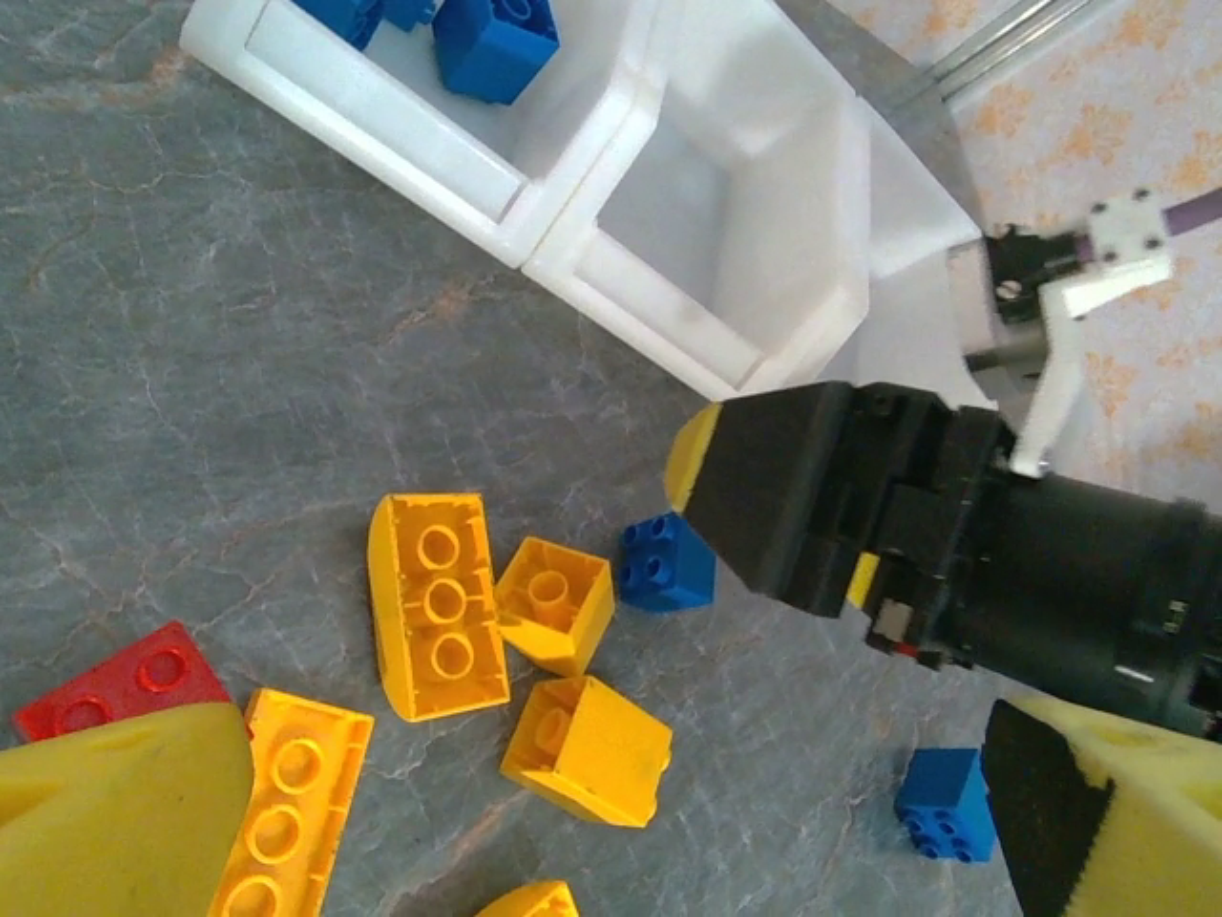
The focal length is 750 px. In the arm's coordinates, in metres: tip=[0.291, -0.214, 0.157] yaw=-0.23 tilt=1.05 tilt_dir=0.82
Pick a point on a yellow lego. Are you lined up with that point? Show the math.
Yellow lego: at (430, 558)
Where the gripper would land if lowered straight down: (271, 759)
Error right in the picture: about 0.034 m
Error up in the picture: about 0.056 m
Picture right, in the arm's axes = (cos(yaw), sin(yaw)) = (cos(-0.23), sin(-0.23)) = (0.974, -0.228)
Picture up, in the arm's axes = (-sin(yaw), cos(yaw)) = (0.228, 0.974)
Move = error right * picture right + error up * picture up = 0.034 * (0.974, -0.228) + 0.056 * (0.228, 0.974) = (0.046, 0.047) m
New position = tip + move = (0.291, -0.214) + (0.046, 0.047) = (0.337, -0.167) m
Length of the move = sqrt(0.046^2 + 0.047^2) = 0.066 m
Lined up (within 0.02 m)? 0.066 >= 0.02, so no
